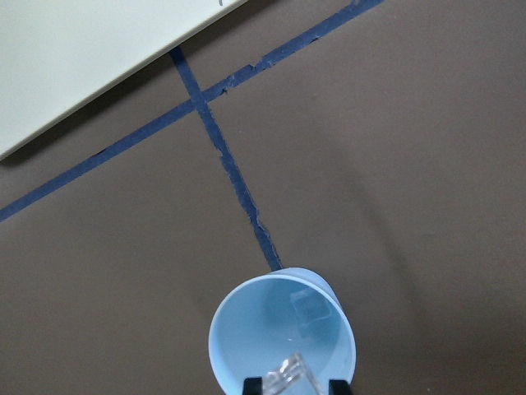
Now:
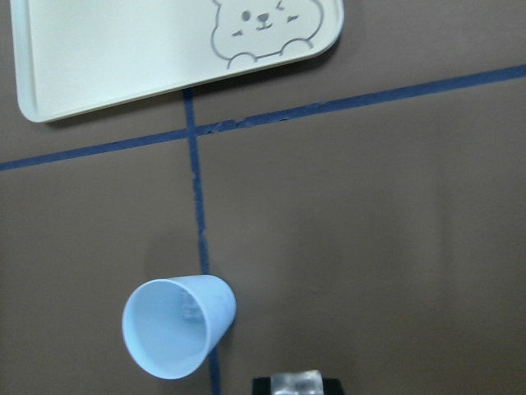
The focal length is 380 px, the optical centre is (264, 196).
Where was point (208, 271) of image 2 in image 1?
[281, 264]
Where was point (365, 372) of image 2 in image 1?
out of view
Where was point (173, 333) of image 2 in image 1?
[276, 358]
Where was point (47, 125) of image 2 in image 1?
[1, 165]
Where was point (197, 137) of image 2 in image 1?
[209, 104]
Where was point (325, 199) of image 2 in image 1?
[403, 116]
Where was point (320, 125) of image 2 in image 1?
[363, 29]
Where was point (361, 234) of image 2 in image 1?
[467, 141]
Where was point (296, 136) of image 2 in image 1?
[337, 53]
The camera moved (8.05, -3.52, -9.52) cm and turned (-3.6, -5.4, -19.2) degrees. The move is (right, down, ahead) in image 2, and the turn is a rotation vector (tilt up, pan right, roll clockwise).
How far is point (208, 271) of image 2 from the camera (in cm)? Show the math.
Match in image 1: (281, 264)
Lens distortion: small
Corrected for the turn = (281, 264) rotated by (3.6, 5.4, 19.2) degrees = (297, 248)
Disparity in x = 297 - 208 = 89 px
Pixels from centre = 297 - 264 = 33 px
Depth = (focal length · move right - pixels from centre · move ahead) / disparity = (380 · 8.05 - 33 · (-9.52)) / 89 = (3059 - (-314.16)) / 89 = 3373.16 / 89 = 37.9 cm
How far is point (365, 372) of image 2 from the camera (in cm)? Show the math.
Match in image 1: out of view, so can't triangulate
Estimated depth ≈ 32.8 cm
